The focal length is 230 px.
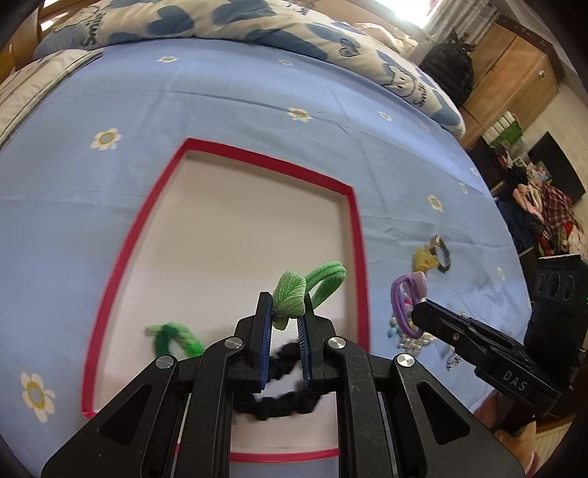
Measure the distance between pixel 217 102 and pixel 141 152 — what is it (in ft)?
0.529

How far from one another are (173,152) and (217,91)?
7.04 inches

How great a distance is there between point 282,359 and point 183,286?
0.099 meters

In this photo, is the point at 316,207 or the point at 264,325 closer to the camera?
the point at 264,325

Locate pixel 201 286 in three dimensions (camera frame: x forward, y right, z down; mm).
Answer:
(179, -69, 37)

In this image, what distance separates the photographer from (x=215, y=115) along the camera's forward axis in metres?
0.291

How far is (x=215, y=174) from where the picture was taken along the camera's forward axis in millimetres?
243

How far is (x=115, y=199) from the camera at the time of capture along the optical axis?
0.602 feet

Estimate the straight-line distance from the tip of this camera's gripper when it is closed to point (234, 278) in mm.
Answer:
76

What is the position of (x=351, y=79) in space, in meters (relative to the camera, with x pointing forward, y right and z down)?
(0.594, 0.228, -0.545)

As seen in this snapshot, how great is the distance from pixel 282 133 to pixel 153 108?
209 mm

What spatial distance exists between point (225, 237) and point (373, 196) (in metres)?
0.230

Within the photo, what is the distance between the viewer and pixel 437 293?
10.86 inches

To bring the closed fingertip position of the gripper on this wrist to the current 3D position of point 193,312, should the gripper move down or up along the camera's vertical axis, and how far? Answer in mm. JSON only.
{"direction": "down", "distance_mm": 21}

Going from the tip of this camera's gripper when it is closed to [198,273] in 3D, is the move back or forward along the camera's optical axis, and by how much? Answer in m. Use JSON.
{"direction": "forward", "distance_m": 0.053}

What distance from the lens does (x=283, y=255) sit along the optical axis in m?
0.222

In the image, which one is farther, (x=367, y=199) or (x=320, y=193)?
(x=367, y=199)

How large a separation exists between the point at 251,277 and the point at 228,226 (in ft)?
0.184

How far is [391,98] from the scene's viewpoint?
0.662m

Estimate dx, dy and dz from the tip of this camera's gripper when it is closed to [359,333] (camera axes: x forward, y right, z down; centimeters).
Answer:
(5.4, 6.9, 4.7)

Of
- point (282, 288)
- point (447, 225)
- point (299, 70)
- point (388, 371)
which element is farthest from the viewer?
point (299, 70)

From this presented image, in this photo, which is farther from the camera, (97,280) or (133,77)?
(133,77)

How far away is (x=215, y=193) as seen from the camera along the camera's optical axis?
0.230 meters

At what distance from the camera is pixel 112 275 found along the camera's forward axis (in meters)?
0.130

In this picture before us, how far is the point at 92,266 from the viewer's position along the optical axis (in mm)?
147

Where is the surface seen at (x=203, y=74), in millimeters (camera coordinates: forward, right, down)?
(340, -159, -332)

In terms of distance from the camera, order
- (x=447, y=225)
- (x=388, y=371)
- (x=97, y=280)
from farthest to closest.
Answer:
(x=447, y=225) > (x=97, y=280) > (x=388, y=371)
